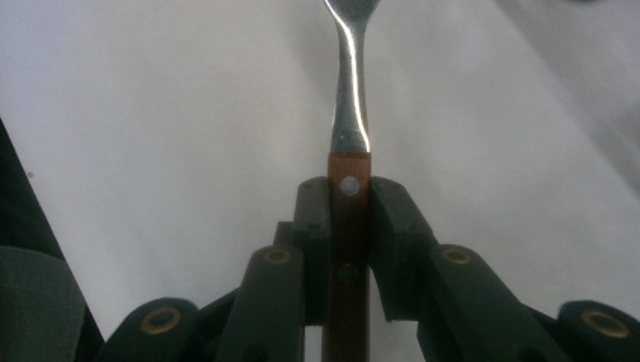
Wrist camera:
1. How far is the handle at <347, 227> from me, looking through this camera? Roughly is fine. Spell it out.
Nine centimetres
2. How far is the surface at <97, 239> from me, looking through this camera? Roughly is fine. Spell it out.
Fifteen centimetres
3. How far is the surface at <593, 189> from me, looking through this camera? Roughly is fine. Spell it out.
Thirteen centimetres
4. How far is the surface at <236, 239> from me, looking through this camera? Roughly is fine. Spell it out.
Fourteen centimetres
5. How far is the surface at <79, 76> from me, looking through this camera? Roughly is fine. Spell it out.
Sixteen centimetres
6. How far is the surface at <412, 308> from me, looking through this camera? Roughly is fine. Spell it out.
Seven centimetres
